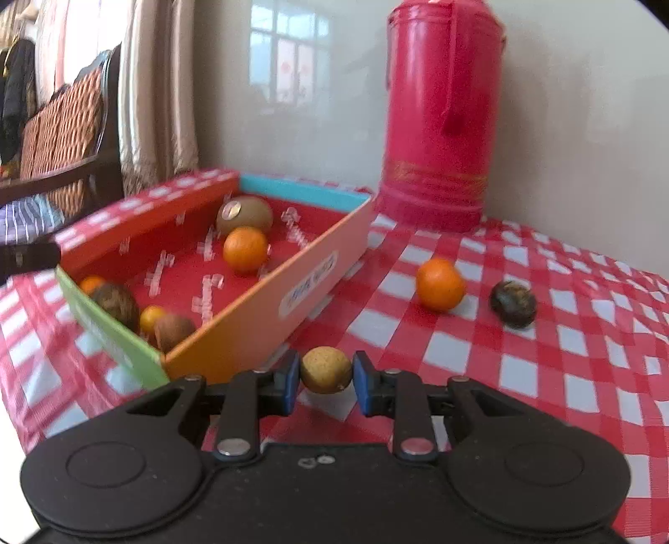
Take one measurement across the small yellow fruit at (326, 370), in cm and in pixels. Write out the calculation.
Actual size: about 1.9 cm
Endpoints: (326, 346), (326, 393)
Apparent size = 393 - 346 = 47 px
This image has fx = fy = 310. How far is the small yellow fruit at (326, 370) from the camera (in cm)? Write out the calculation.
Depth = focal length * actual size / apparent size = 310 * 1.9 / 47 = 12.5 cm
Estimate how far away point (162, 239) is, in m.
0.27
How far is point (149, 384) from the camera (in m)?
0.14
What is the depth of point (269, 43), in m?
0.48
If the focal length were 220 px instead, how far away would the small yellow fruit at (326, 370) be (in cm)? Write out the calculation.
Depth = focal length * actual size / apparent size = 220 * 1.9 / 47 = 8.9 cm
